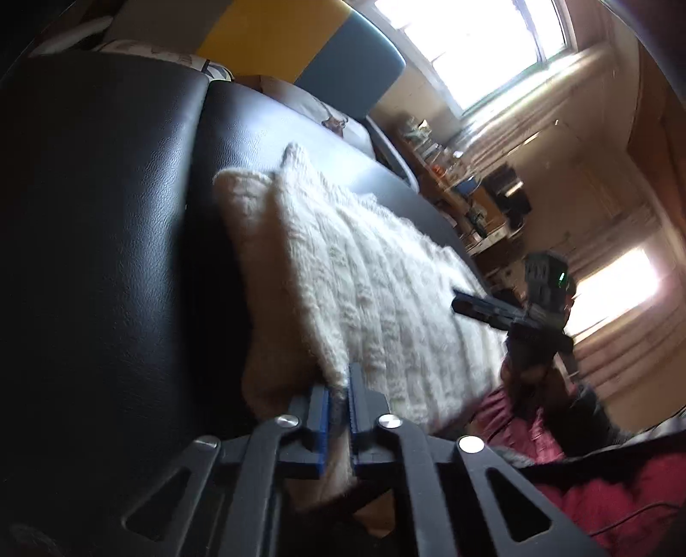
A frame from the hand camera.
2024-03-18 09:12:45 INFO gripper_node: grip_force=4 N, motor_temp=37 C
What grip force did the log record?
4 N

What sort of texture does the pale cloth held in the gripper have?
Knitted, with ribbed lines

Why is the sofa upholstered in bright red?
It isn't red; it's black

Can you tell me which is farther away, the cluttered shelf @ x=450, y=180 or point x=234, y=381?
cluttered shelf @ x=450, y=180

How much distance separates the camera from point x=304, y=457, in inches? Digits only.
2.7

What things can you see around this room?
A black sofa, cushions, a cream knitted cloth, gripper jaws, a second handheld device, a person's arm, windows, curtains and a cluttered surface

